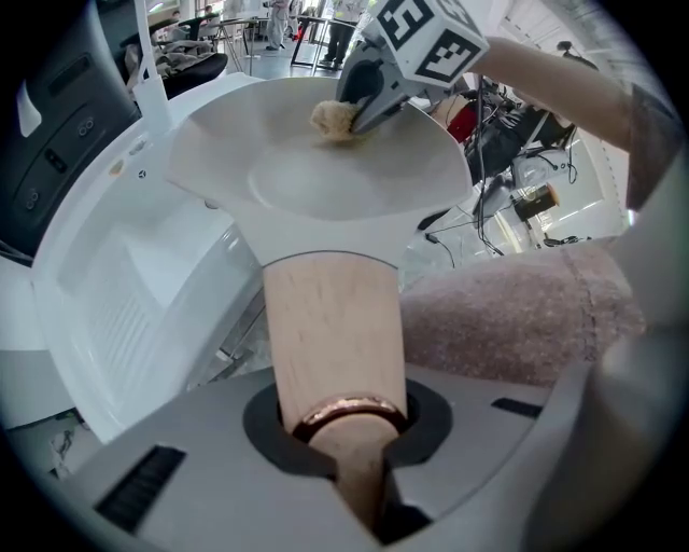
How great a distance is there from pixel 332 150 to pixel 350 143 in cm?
3.0

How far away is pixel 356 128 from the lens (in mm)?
175

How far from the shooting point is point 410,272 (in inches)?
48.18

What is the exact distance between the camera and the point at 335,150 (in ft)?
0.65

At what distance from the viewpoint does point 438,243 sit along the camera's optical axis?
1.42 metres

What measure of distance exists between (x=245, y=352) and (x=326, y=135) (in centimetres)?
97.9

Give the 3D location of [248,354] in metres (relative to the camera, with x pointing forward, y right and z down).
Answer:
(0.758, -0.522, 0.429)

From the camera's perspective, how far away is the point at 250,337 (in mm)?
782

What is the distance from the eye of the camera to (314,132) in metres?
0.19

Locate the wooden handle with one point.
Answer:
(334, 334)

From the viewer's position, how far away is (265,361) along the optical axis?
2.560 ft

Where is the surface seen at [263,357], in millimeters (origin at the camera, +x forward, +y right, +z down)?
(782, -444, 450)

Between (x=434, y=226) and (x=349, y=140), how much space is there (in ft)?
5.08

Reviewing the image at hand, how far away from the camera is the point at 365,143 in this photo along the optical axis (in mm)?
198
